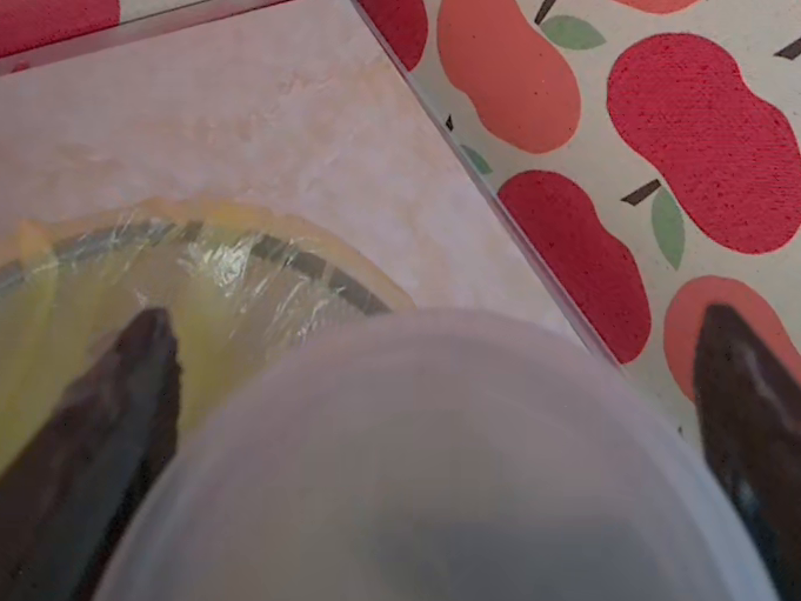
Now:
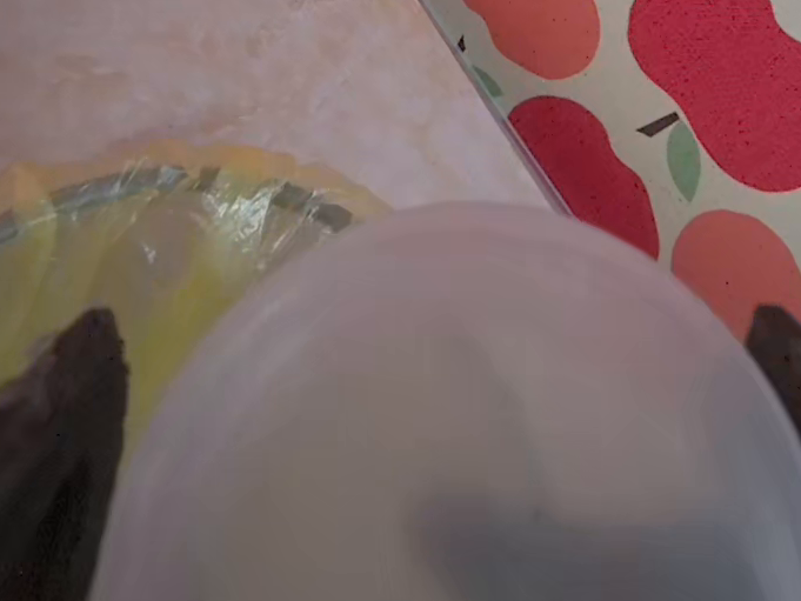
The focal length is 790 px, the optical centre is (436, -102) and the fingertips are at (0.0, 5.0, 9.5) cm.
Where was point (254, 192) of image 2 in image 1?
[236, 241]
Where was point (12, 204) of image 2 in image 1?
[19, 253]
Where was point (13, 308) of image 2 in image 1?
[19, 352]
